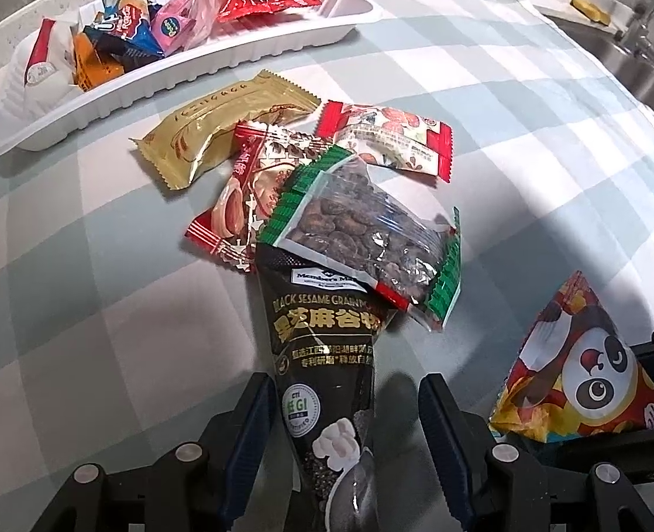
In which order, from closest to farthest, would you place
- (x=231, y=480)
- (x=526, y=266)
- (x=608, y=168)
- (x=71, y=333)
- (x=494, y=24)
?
(x=231, y=480) → (x=71, y=333) → (x=526, y=266) → (x=608, y=168) → (x=494, y=24)

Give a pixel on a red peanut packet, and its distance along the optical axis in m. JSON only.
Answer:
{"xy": [247, 192], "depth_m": 0.139}

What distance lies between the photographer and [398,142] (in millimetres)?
167

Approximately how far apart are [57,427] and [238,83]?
19.0cm

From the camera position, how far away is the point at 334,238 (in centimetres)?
12.9

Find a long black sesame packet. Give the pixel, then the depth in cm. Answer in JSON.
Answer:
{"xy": [326, 385], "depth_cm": 9.8}

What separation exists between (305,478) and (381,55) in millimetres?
259

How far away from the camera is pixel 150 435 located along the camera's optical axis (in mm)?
114

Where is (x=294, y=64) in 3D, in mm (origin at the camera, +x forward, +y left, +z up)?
(214, 23, 134)

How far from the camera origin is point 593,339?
0.343ft

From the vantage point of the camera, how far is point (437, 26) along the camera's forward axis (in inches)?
10.57

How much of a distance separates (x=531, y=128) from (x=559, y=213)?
7.5 centimetres

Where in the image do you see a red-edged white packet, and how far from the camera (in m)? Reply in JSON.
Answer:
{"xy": [387, 139], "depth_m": 0.167}

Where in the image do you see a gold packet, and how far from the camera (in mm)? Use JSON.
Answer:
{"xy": [217, 133], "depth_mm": 155}

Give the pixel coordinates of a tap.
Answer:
(637, 33)

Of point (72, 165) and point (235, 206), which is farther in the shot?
point (72, 165)

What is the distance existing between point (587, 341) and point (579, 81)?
1.064ft

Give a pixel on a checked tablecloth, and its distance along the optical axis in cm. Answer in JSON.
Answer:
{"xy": [36, 268], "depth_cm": 13.7}

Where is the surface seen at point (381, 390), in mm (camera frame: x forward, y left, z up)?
(130, -20, -47)

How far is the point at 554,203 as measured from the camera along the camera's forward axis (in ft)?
0.600

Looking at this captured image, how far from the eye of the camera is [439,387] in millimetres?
104

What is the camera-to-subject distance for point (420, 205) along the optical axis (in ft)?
0.556

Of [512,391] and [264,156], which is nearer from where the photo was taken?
[512,391]
